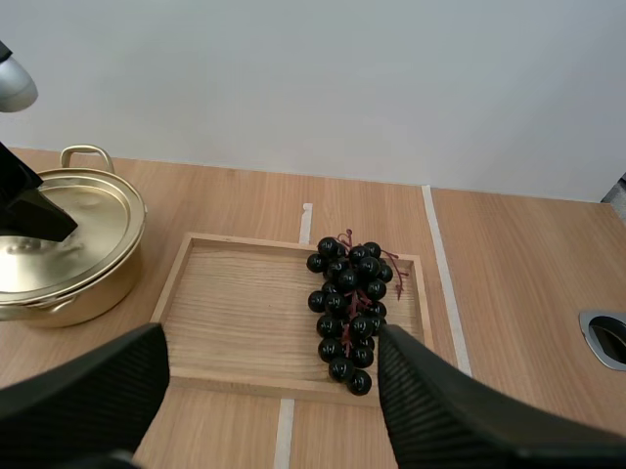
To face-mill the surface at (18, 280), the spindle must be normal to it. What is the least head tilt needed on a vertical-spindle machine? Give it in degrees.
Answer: 6
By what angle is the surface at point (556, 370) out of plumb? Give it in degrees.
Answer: 90
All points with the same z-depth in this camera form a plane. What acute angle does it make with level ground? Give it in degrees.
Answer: 43
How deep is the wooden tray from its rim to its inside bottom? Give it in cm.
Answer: 1.5
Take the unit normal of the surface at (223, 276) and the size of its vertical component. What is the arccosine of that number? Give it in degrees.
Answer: 0
